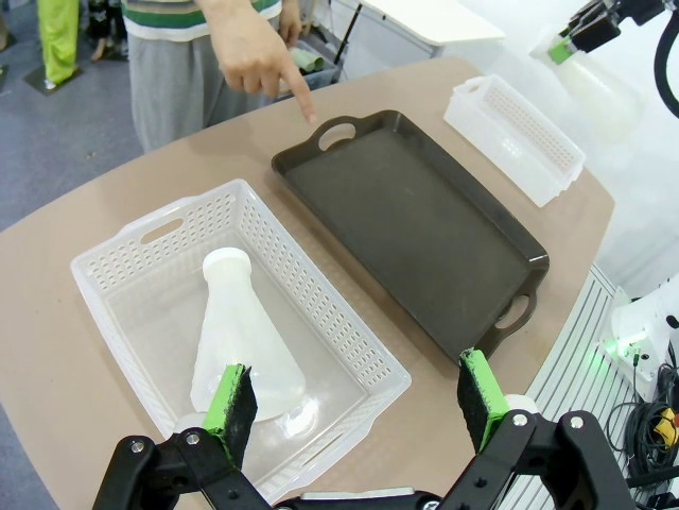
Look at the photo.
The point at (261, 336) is 63 millimetres above the work surface.
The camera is 405 millimetres above the work surface.
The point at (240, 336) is 69 millimetres above the work surface.
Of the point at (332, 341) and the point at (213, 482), the point at (332, 341) is lower.
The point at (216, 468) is 305 millimetres above the work surface.
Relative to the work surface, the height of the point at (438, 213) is 0 millimetres.
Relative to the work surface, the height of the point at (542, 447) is 324 millimetres.
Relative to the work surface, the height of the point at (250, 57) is 176 millimetres.
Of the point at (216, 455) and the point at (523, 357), the point at (523, 357) is lower.
